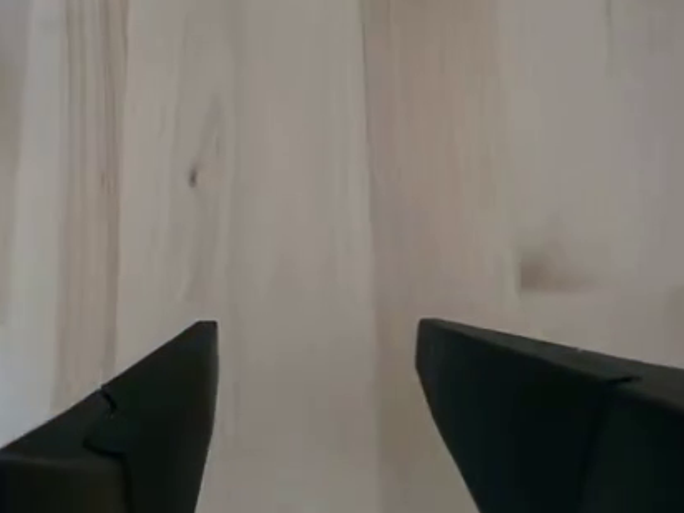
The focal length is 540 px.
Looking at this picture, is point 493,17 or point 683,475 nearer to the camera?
point 683,475

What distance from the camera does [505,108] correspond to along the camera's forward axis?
0.629 ft

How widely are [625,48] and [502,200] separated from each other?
0.066 meters

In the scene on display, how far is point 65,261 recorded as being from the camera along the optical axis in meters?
0.197

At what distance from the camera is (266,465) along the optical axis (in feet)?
0.586

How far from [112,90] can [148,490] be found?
186 millimetres

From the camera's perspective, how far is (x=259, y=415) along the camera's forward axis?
181 mm

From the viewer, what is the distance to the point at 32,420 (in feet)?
0.616

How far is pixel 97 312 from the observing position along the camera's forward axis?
19.2 cm

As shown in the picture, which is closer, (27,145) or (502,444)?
(502,444)

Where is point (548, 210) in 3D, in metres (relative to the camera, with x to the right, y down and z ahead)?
(0.067, -0.015, 0.185)

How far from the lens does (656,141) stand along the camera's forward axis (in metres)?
0.186

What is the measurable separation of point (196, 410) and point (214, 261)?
0.366ft

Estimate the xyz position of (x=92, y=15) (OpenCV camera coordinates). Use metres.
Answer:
(-0.104, -0.101, 0.213)

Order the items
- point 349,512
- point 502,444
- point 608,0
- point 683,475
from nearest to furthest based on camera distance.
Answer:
point 683,475 < point 502,444 < point 349,512 < point 608,0

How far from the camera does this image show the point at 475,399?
8.5cm

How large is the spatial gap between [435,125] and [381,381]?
3.53 inches

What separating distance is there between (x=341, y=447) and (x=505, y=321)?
67mm

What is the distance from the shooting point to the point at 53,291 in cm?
19.5

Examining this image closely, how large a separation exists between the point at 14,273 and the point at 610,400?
0.679ft

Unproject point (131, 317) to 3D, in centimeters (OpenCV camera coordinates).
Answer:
(-7.7, 2.3, 19.1)

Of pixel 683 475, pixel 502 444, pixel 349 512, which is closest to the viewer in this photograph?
pixel 683 475

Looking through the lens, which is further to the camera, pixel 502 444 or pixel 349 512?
pixel 349 512
